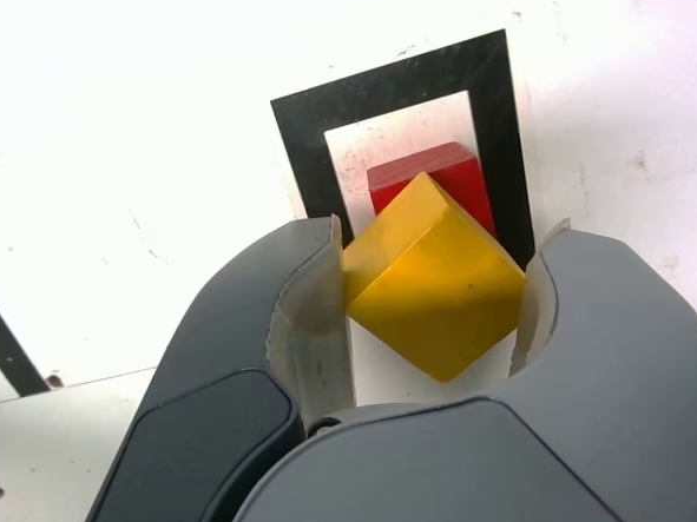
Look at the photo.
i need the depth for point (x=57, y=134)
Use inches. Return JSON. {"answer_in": 7.8}
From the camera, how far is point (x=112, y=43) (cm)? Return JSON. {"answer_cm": 18.3}
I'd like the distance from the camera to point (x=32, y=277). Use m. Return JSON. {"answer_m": 0.224}
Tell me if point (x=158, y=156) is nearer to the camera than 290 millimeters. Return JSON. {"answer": true}
